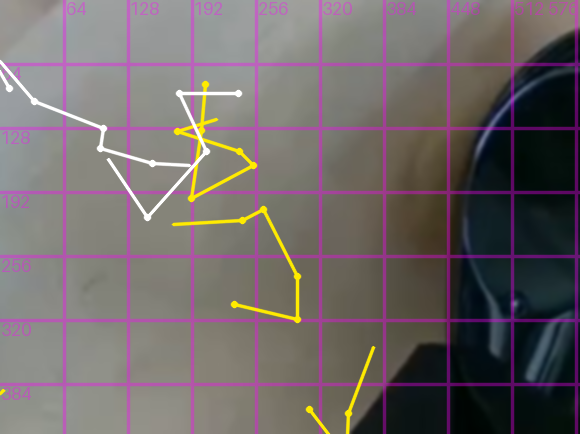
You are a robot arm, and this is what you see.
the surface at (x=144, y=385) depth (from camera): 111 millimeters.
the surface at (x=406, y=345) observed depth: 119 millimeters.
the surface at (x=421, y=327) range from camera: 120 millimeters.
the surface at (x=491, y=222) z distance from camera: 114 millimeters.
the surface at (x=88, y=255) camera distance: 109 millimeters.
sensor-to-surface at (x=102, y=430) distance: 110 millimeters.
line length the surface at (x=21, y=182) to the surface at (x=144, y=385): 34 millimeters.
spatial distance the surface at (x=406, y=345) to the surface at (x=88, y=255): 51 millimeters.
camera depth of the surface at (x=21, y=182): 108 millimeters.
